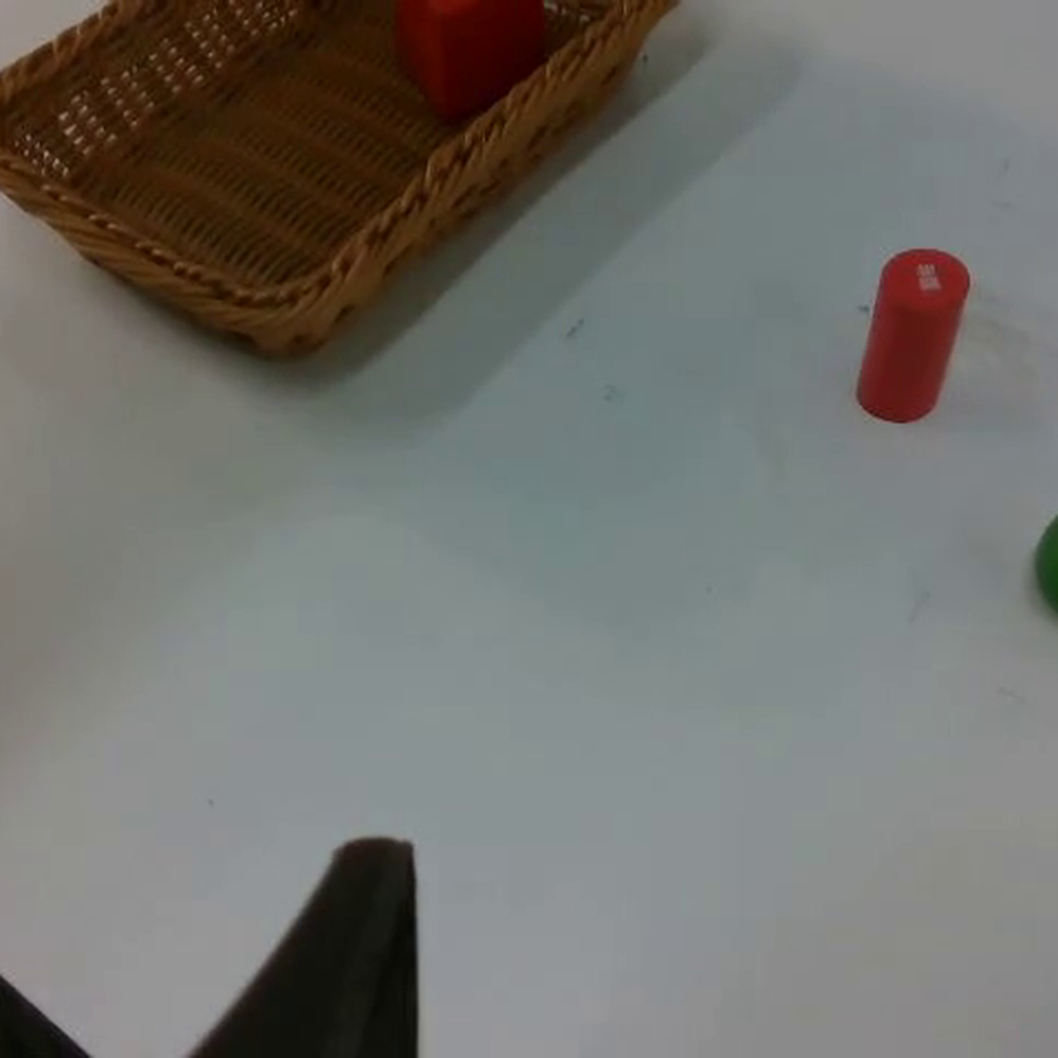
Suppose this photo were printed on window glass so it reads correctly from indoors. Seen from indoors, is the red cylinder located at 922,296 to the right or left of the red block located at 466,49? right
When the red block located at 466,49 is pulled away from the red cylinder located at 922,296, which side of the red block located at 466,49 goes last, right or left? right
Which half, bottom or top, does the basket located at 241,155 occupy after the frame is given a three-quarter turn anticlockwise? top
